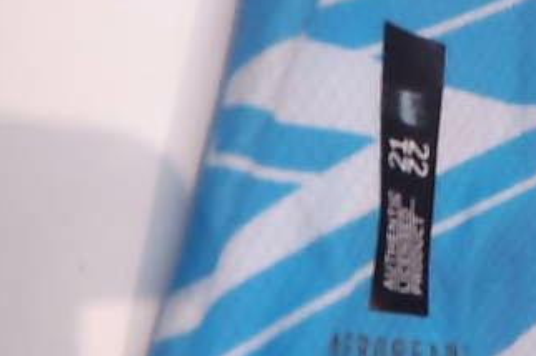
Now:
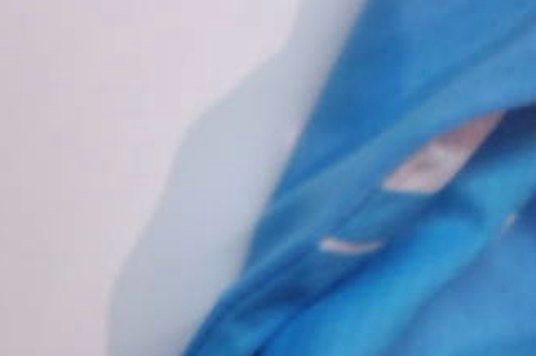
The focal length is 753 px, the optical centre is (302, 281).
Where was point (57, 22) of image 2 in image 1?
out of view
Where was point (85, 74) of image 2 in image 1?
out of view
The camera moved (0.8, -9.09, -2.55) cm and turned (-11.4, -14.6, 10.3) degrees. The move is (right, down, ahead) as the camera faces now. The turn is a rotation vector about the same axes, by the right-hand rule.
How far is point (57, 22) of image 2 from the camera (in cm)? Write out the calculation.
In image 1: out of view, so can't triangulate
Estimated depth ≈ 12.0 cm
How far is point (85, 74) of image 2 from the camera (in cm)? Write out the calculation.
In image 1: out of view, so can't triangulate
Estimated depth ≈ 12.2 cm
